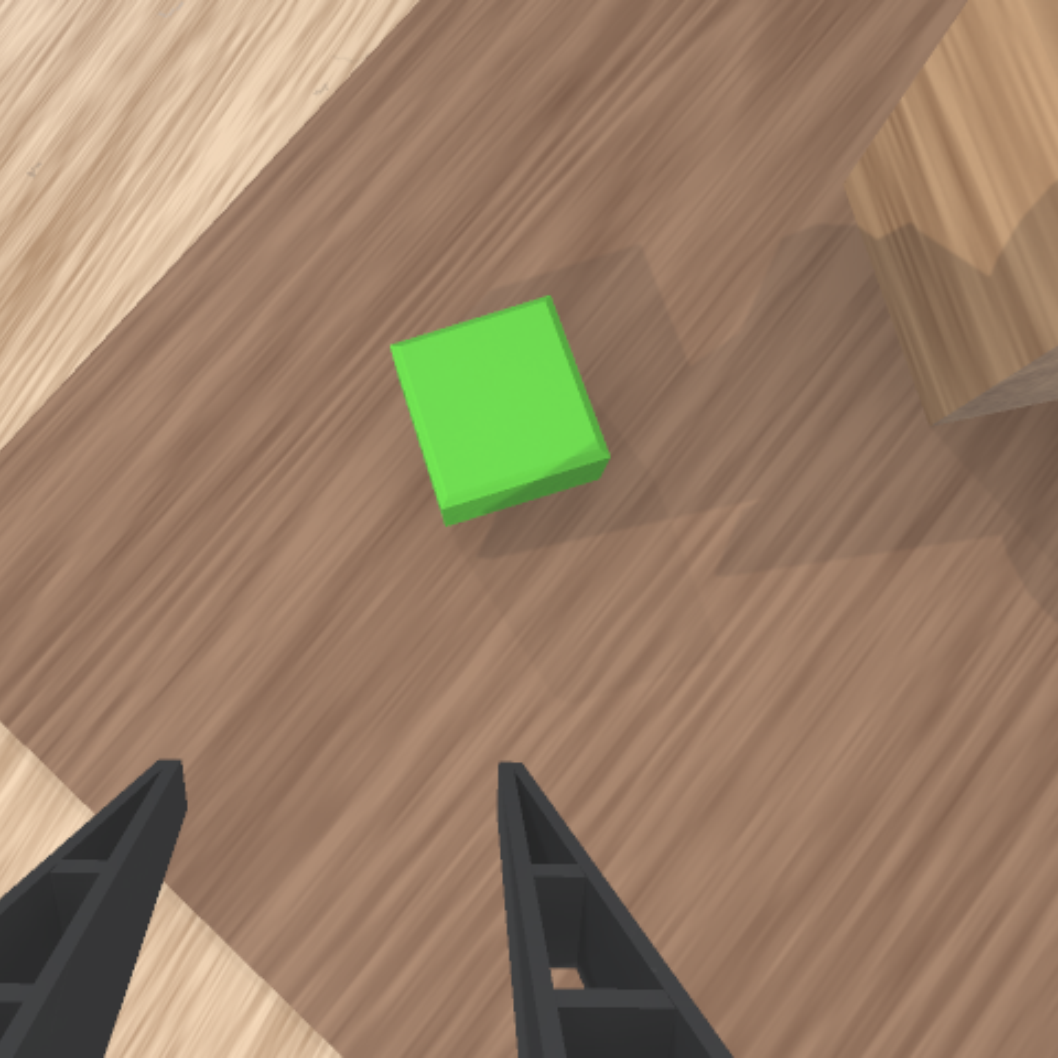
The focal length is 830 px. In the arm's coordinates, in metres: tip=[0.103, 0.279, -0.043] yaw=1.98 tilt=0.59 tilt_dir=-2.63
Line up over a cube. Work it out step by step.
Cube: at (1008, 208)
Spot straight below the gripper: (376, 766)
Error right in the image ≈ 0.082 m
Error up in the image ≈ 0.071 m
Image right, in the arm's axes = (cos(yaw), sin(yaw)) = (cos(1.98), sin(1.98)) = (-0.398, 0.917)
Image up, in the arm's axes = (-sin(yaw), cos(yaw)) = (-0.917, -0.398)
Move = error right × image right + error up × image up = 0.082 × (-0.398, 0.917) + 0.071 × (-0.917, -0.398) = (-0.098, 0.047) m
Goal = tip + move = (0.103, 0.279) + (-0.098, 0.047) = (0.005, 0.326) m
Length of the move = √((-0.098)² + 0.047²) = 0.109 m
Already lined up (within 0.02 m)? 0.109 ≥ 0.02, so no
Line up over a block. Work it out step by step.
Block: at (499, 411)
Spot straight below the gripper: (376, 766)
Error right in the image ≈ 0.019 m
Error up in the image ≈ 0.051 m
Image right, in the arm's axes = (cos(yaw), sin(yaw)) = (cos(1.98), sin(1.98)) = (-0.398, 0.917)
Image up, in the arm's axes = (-sin(yaw), cos(yaw)) = (-0.917, -0.398)
Move = error right × image right + error up × image up = 0.019 × (-0.398, 0.917) + 0.051 × (-0.917, -0.398) = (-0.054, -0.003) m
Goal = tip + move = (0.103, 0.279) + (-0.054, -0.003) = (0.049, 0.276) m
Length of the move = √((-0.054)² + (-0.003)²) = 0.054 m
Already lined up (within 0.02 m)? 0.054 ≥ 0.02, so no
